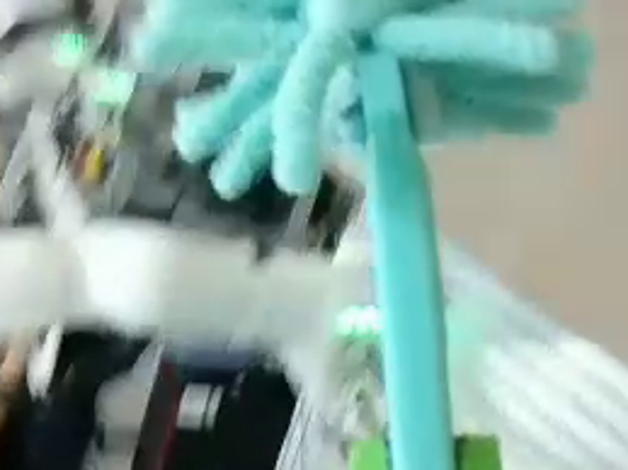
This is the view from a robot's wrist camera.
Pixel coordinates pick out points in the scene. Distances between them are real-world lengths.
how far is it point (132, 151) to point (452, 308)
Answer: Roughly 5.0 ft in a straight line.
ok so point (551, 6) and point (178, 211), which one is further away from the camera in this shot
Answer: The farther one is point (178, 211).
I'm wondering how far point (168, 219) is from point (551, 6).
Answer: approx 8.1 ft
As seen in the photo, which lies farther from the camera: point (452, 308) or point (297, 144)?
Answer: Point (452, 308).
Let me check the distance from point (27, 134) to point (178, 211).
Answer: Roughly 3.3 ft.
